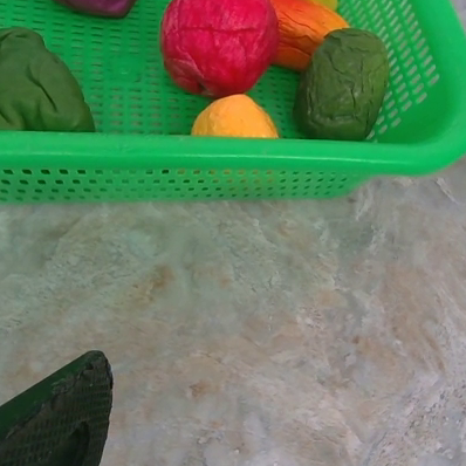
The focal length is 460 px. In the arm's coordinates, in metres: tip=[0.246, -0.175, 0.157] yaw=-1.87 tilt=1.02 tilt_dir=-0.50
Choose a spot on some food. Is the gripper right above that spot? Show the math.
Food: pixel (219, 32)
Spot straight below the gripper: (204, 428)
Gap right in the image ~ -0.018 m (as if seen from straight overhead; perspective puts the point's pixel right of the landing spot)
Gap up in the image ~ 0.200 m
Image right, in the arm's axes = (cos(yaw), sin(yaw)) = (cos(-1.87), sin(-1.87)) = (-0.295, -0.956)
Image up, in the arm's axes = (-sin(yaw), cos(yaw)) = (0.956, -0.295)
Move = gap right * image right + gap up * image up = -0.018 * (-0.295, -0.956) + 0.200 * (0.956, -0.295) = (0.197, -0.042) m
New position = tip + move = (0.246, -0.175) + (0.197, -0.042) = (0.443, -0.217) m
Distance to move = sqrt(0.197**2 + (-0.042)**2) = 0.201 m
Lined up (within 0.02 m)? 0.201 >= 0.02, so no
